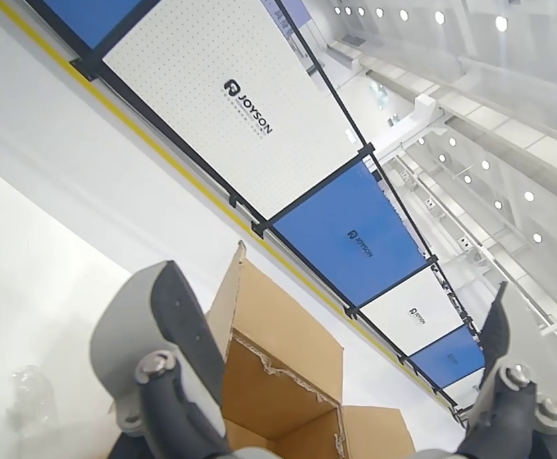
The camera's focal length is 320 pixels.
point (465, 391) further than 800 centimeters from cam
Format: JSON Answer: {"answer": false}
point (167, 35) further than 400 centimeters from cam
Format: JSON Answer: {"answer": false}
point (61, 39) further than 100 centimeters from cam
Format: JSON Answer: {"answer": true}
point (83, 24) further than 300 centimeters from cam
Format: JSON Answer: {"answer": false}
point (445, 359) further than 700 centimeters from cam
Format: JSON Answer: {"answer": false}
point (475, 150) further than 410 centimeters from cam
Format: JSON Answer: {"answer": true}
